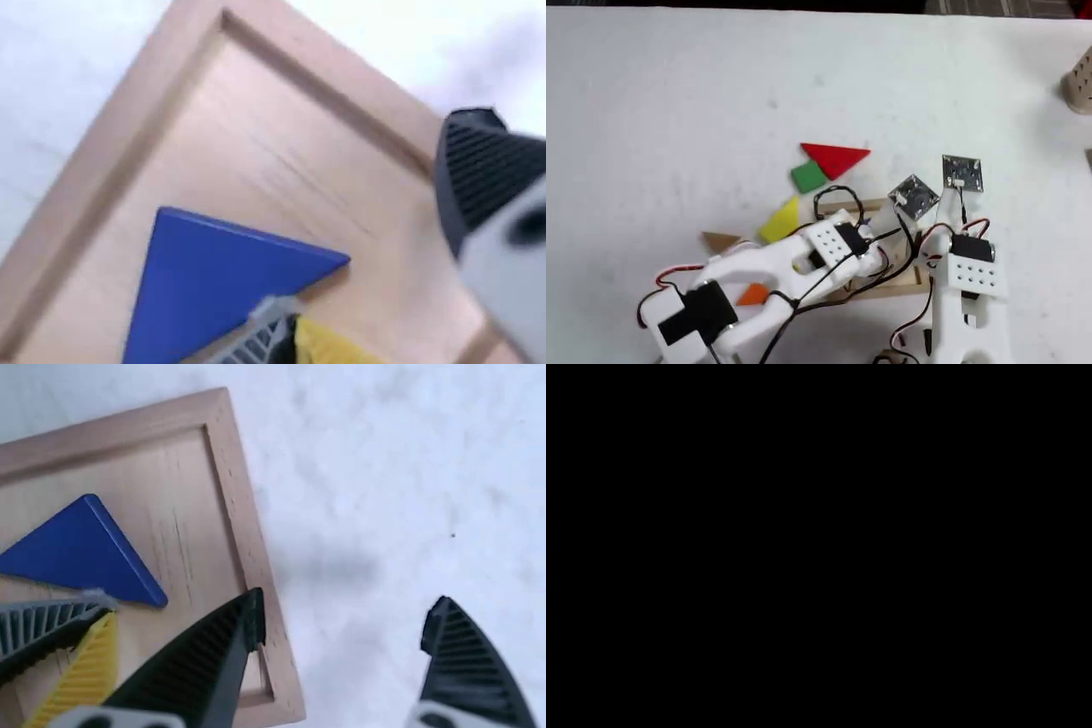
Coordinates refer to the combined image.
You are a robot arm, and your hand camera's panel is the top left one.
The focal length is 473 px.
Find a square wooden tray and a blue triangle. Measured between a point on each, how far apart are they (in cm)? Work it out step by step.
Square wooden tray: at (122, 132), depth ≈ 11.8 cm
Blue triangle: at (211, 283), depth ≈ 11.7 cm
Offset across the image ≈ 4.4 cm
Depth offset = 11.8 − 11.7 = 0.1 cm
Total distance = √(offset across the image² + depth offset²) = √(4.4² + 0.1²) = 4.4 cm
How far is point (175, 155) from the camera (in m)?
0.123
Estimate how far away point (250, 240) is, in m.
0.116
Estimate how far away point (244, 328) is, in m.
0.122
